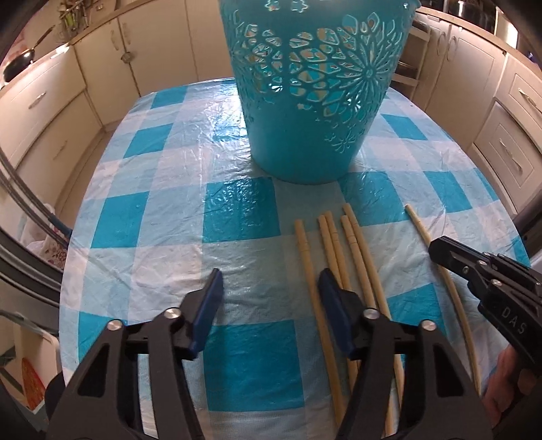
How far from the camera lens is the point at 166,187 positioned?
0.552ft

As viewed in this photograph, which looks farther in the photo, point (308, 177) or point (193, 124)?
point (193, 124)

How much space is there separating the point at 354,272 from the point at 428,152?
20.1 centimetres

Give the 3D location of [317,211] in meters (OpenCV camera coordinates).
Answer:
(0.036, -0.007, 0.154)

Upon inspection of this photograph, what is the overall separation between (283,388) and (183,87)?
394mm

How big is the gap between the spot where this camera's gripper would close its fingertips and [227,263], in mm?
28

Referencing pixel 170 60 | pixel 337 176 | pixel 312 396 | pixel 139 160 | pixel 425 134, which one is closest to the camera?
pixel 312 396

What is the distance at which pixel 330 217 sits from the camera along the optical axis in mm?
148

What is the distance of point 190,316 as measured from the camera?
0.08m

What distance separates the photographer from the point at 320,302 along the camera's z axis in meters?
0.12

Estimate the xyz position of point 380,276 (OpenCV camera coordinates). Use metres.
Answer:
(0.076, 0.038, 0.125)

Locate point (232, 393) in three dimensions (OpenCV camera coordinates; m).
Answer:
(-0.021, 0.099, 0.087)

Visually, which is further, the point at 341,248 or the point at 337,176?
the point at 337,176

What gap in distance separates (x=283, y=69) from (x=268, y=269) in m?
0.12

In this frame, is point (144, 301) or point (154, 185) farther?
point (154, 185)

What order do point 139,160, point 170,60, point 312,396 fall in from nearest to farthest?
1. point 312,396
2. point 139,160
3. point 170,60

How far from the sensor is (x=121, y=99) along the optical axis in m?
0.85

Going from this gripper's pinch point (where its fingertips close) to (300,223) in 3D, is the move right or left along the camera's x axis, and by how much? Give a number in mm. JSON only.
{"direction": "right", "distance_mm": 22}

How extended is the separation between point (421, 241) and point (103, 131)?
64.68 inches

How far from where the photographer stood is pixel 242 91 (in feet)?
0.40

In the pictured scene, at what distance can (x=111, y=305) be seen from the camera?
11.0cm

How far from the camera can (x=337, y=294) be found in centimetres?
9.1

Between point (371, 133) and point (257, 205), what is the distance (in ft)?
0.55

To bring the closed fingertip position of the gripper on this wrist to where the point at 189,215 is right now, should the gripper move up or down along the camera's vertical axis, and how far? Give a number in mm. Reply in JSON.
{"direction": "up", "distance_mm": 38}

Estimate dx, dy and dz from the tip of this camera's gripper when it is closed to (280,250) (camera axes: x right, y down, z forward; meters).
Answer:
(0.007, -0.014, 0.007)

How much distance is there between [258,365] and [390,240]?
12.6 cm

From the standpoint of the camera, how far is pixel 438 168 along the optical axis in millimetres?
183
